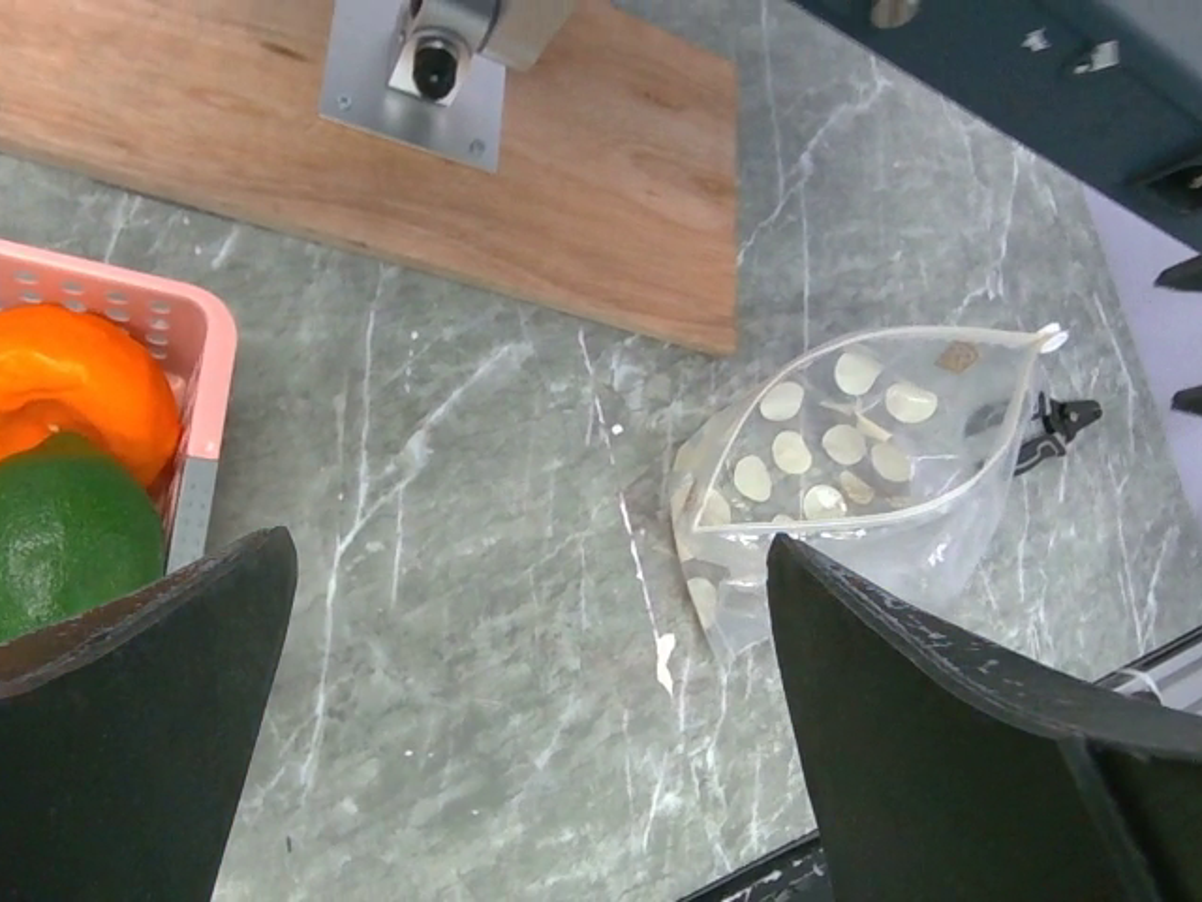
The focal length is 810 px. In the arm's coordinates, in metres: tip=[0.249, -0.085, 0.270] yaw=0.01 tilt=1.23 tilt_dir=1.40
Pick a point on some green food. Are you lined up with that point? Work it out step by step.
Green food: at (53, 540)
Spot straight below the gripper: (297, 643)
Offset right in the image ~ -0.092 m
Offset up in the image ~ 0.020 m
Image right, in the arm's axes = (cos(yaw), sin(yaw)) = (cos(0.01), sin(0.01)) = (1.000, 0.010)
Image up, in the arm's axes = (-sin(yaw), cos(yaw)) = (-0.010, 1.000)
Move = offset right * image right + offset up * image up = -0.092 * (1.000, 0.010) + 0.020 * (-0.010, 1.000) = (-0.092, 0.019) m
Goal = tip + move = (0.249, -0.085) + (-0.092, 0.019) = (0.157, -0.066) m
Distance to move = sqrt((-0.092)**2 + 0.019**2) = 0.094 m
Lined up (within 0.02 m)? 0.094 >= 0.02, so no
